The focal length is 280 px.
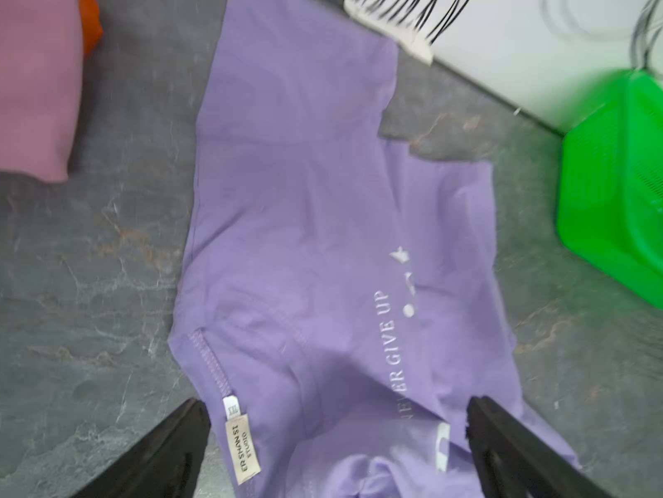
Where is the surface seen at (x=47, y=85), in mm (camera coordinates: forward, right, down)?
(179, -178, -96)

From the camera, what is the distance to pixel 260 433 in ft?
0.737

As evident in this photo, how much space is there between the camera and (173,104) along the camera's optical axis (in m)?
0.240

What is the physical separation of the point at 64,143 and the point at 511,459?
284 millimetres

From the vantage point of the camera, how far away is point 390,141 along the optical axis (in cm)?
31.6

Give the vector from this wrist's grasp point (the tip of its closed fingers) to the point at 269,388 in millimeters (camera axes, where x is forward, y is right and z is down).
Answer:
(137, -53, 58)

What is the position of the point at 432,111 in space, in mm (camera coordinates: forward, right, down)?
(354, 129, -163)

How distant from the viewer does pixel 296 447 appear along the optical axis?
0.220 m

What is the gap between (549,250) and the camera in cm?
39.9

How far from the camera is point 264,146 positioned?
0.863 feet

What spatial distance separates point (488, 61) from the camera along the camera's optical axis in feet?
1.303

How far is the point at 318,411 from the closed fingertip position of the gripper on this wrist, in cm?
17.1

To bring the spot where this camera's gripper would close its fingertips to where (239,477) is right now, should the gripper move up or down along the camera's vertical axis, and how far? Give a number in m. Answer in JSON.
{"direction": "down", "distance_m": 0.107}

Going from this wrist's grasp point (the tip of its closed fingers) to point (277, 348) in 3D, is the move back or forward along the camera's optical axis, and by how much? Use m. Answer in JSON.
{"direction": "forward", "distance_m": 0.145}

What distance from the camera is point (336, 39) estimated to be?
0.315 m

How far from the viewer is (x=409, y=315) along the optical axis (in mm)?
251

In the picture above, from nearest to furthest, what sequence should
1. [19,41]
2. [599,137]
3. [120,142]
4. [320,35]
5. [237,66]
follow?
1. [19,41]
2. [120,142]
3. [237,66]
4. [320,35]
5. [599,137]

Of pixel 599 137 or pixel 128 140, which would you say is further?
pixel 599 137

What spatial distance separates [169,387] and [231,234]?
11.8 cm

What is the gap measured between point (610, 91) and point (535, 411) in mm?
427

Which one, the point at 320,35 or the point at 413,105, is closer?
the point at 320,35

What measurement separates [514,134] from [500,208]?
0.122m

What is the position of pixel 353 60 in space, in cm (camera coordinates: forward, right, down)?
(31.9, 2.6, -20.1)

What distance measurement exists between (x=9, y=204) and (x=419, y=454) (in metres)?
0.331

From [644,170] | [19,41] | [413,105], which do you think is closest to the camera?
[19,41]

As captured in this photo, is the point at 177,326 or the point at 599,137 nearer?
the point at 177,326
